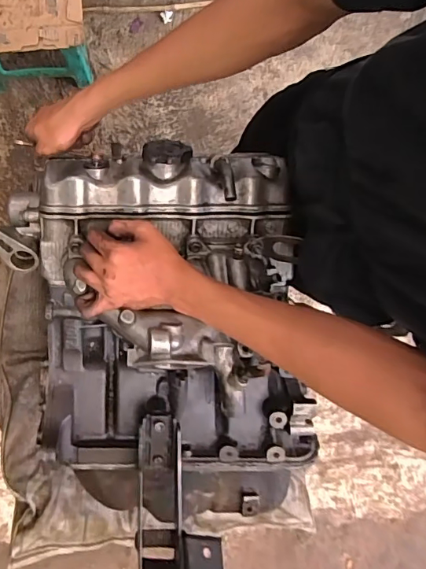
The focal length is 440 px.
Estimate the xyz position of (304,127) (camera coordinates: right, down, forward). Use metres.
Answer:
(0.096, -0.175, 0.484)

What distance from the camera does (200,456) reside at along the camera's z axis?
2.104 ft

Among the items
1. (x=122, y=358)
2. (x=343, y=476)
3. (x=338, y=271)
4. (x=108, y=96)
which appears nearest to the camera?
(x=108, y=96)

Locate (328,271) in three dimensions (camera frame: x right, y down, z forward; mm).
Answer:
(116, -25, 525)

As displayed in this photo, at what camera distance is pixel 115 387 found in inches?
24.96

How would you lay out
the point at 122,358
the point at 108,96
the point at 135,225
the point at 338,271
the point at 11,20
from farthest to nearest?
the point at 11,20 → the point at 122,358 → the point at 338,271 → the point at 135,225 → the point at 108,96

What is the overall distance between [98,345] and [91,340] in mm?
13

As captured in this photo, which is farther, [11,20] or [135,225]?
[11,20]

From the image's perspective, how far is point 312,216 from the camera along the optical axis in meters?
0.488

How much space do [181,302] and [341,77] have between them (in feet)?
0.963

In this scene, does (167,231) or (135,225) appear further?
(167,231)

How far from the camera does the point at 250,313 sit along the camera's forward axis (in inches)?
17.99

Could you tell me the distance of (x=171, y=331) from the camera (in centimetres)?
47.9

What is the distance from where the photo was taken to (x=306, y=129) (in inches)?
18.84

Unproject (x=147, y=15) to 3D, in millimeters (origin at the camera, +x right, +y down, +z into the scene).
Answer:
(-199, -860, 1247)

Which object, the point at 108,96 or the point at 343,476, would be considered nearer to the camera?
the point at 108,96

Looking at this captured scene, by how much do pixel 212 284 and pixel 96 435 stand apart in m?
0.287

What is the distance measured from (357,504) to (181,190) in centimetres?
119.7

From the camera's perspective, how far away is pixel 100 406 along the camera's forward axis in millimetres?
619

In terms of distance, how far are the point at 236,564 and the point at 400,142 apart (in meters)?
1.308

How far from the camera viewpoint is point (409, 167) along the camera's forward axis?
1.090 feet

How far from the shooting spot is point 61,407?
1.926ft

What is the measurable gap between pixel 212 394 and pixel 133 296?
220 millimetres
